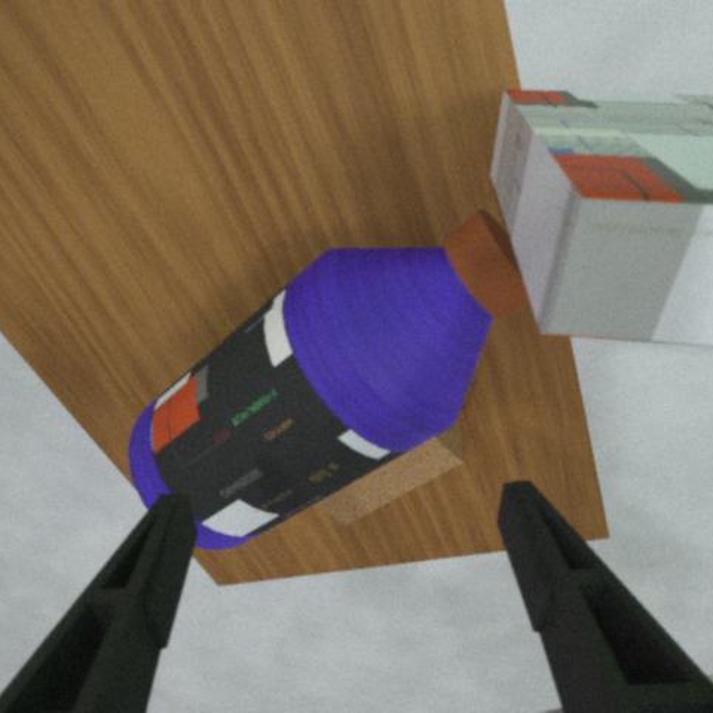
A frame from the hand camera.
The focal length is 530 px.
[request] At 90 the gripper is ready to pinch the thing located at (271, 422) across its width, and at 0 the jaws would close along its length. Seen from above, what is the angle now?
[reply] 43 deg
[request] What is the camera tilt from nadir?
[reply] 35 deg
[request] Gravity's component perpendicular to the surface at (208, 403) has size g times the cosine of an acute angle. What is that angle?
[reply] 52 deg
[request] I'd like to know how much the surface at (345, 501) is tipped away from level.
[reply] 0 deg
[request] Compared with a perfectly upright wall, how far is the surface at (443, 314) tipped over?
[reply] 52 deg
